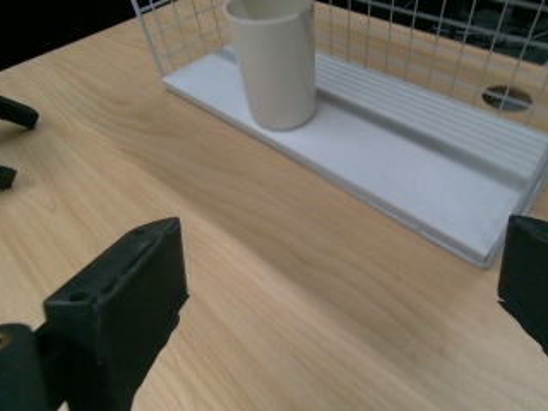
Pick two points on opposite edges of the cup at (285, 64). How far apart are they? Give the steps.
Real size ≈ 6.2 cm
Endpoints: (238, 66), (314, 64)
Size in pixels = √((314 − 238)² + (66 − 64)²) = 76 px
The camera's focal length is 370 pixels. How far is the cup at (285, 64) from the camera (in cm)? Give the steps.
Distance = focal length × real size ÷ size in pixels = 370 × 6.2 ÷ 76 = 30.2 cm
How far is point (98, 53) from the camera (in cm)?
50.9
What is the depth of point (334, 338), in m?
0.235
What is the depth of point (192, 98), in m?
0.401
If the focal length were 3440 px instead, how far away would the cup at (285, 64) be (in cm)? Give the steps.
Distance = focal length × real size ÷ size in pixels = 3440 × 6.2 ÷ 76 = 280.6 cm
